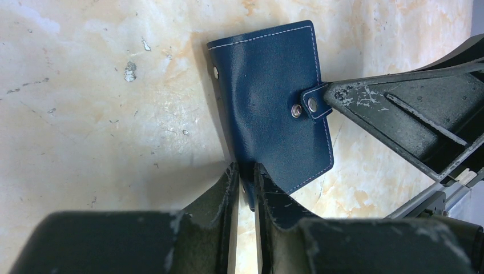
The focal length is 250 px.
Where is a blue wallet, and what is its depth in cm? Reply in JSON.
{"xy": [266, 60], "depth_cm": 14.2}
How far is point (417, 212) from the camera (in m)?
0.338
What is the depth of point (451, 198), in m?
0.443
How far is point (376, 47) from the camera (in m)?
0.249
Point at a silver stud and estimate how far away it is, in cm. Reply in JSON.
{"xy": [311, 102], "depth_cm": 15.8}
